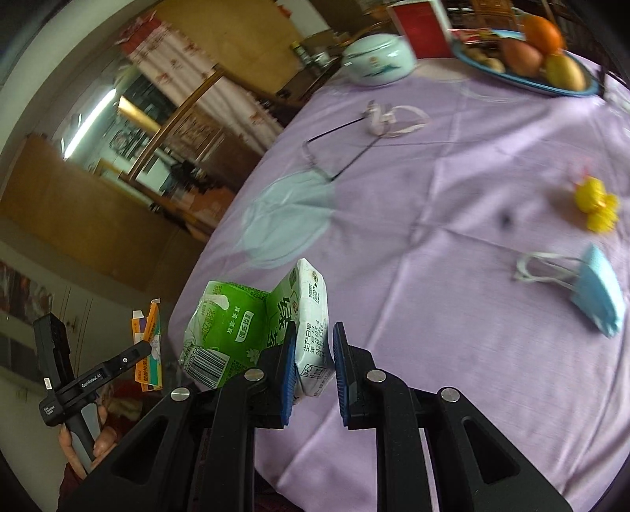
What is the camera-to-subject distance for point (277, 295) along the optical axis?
146 mm

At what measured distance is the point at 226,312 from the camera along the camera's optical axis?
0.147 m

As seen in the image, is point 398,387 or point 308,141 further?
point 308,141

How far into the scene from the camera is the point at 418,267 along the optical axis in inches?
7.88

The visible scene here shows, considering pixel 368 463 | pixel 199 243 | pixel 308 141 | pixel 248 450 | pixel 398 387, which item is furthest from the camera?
pixel 199 243

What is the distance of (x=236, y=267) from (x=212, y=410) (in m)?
0.285

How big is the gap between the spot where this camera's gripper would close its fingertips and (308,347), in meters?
0.026

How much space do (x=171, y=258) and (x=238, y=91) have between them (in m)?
1.314

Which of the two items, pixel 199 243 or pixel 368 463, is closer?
pixel 368 463

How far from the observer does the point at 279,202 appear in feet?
1.114

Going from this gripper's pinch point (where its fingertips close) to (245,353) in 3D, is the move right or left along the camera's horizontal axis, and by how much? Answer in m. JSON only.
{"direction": "left", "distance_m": 0.046}

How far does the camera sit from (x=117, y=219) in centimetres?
112.8

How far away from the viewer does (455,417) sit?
2.08 inches

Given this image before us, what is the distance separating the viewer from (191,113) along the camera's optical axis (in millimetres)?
635

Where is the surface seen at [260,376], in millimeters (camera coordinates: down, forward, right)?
(37, 76, -19)

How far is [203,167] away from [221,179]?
0.264 ft

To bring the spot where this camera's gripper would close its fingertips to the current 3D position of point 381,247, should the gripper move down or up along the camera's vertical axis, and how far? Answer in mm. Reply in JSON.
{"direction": "up", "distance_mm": 57}

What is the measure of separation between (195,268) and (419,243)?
36.1 centimetres

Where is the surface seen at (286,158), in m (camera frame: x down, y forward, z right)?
(-0.186, 0.377, -0.051)

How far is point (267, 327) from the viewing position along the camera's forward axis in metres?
0.150

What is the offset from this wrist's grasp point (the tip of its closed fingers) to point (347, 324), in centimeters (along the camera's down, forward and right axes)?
(1.4, 8.8, 2.7)

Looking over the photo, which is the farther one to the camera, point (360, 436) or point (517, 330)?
point (360, 436)

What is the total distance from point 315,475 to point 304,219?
28.7 cm

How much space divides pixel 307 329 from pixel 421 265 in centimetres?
13.6

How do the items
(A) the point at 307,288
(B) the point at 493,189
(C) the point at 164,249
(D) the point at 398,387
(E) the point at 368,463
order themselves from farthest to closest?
(C) the point at 164,249, (B) the point at 493,189, (E) the point at 368,463, (A) the point at 307,288, (D) the point at 398,387

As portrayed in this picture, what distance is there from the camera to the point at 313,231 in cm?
28.4

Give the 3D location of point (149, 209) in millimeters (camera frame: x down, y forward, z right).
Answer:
(-389, 1278, -1101)
